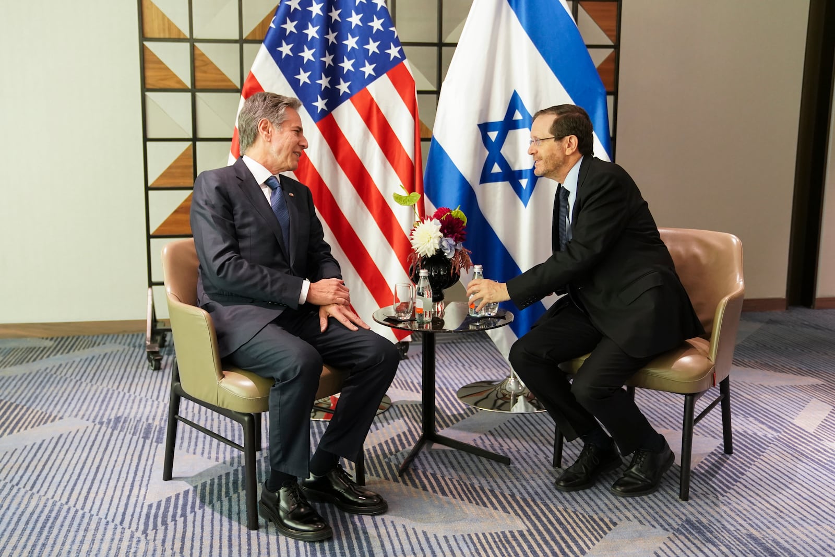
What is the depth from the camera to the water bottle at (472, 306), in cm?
302.9
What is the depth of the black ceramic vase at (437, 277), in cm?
304.7
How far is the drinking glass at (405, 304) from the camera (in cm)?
299.6
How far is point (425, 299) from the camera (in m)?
2.980
